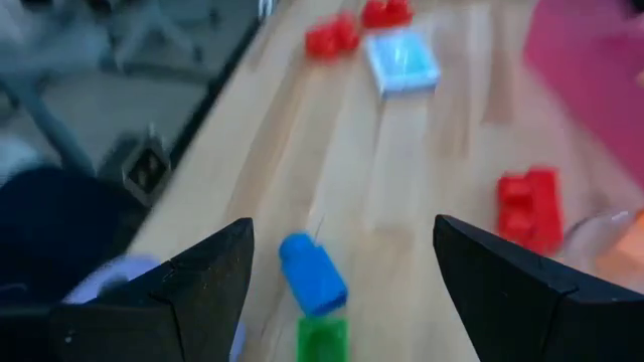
**In the image, to move the green brick at 322,337 to the small blue brick at 313,274, is the direction down or up?
(1) up
(2) down**
1

**If the gripper travels 0.04 meters the way it's pointing, do its fingertips pass the point level with the small blue brick at 313,274?
(1) No
(2) Yes**
1

**Relative to the small blue brick at 313,274, is the gripper positioned on the left or the right in this image?
(1) right
(2) left**
1

